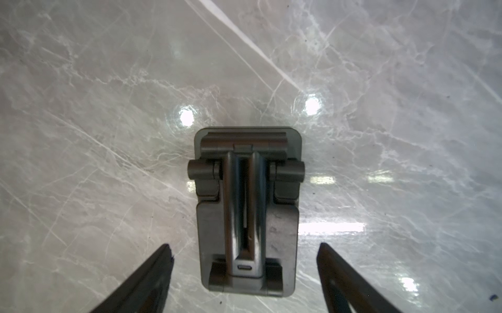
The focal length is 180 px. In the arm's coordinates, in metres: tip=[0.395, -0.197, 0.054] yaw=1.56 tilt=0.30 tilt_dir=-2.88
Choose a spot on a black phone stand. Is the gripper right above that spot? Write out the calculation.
Black phone stand: at (245, 211)
Where the gripper would land: (246, 244)
Offset right in the picture ≈ -0.001 m
Offset up in the picture ≈ 0.017 m
Picture right, in the arm's axes = (cos(yaw), sin(yaw)) = (cos(1.56), sin(1.56)) = (0.011, 1.000)
Picture up, in the arm's axes = (-sin(yaw), cos(yaw)) = (-1.000, 0.011)
Move = offset right × picture right + offset up × picture up = -0.001 × (0.011, 1.000) + 0.017 × (-1.000, 0.011) = (-0.017, -0.001) m
Target = tip + move = (0.395, -0.197) + (-0.017, -0.001) = (0.378, -0.198) m
Distance to move = √((-0.017)² + (-0.001)²) = 0.017 m
Lined up (within 0.02 m)? 0.017 < 0.02, so yes
